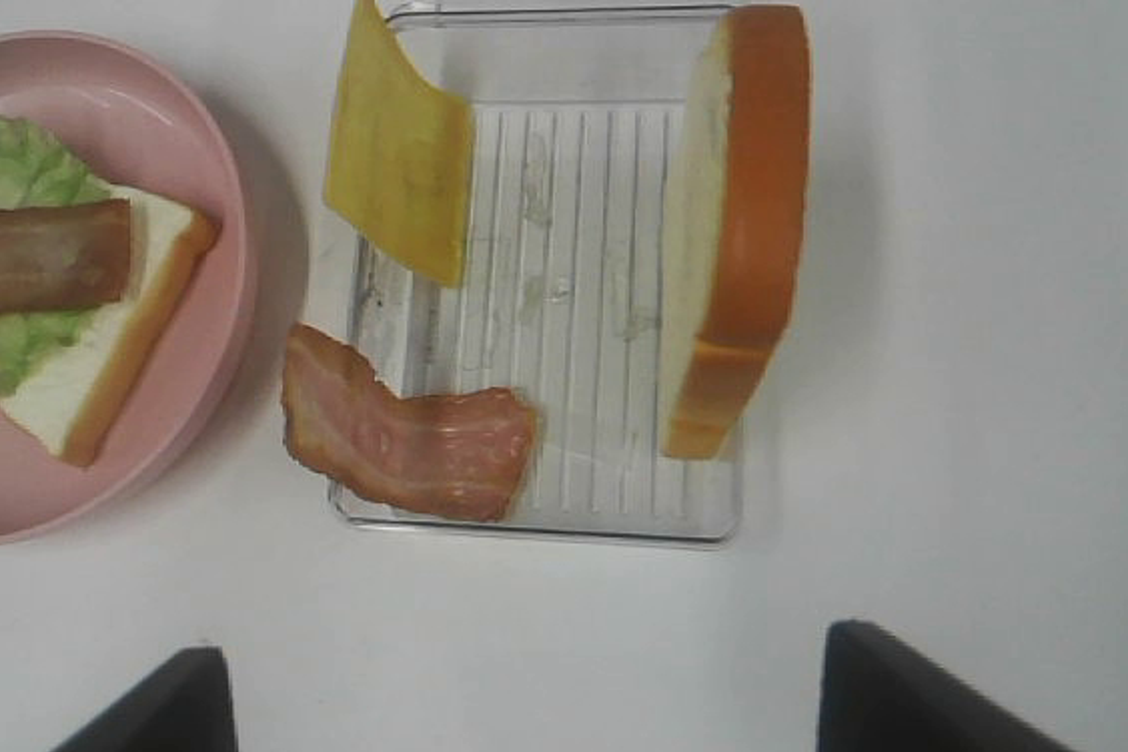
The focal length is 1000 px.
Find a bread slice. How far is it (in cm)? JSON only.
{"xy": [67, 402], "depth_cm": 37.2}
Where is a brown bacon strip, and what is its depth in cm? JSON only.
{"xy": [445, 456], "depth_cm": 36.1}
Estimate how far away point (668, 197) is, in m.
0.383
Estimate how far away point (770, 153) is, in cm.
23.6
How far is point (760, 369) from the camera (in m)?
0.265
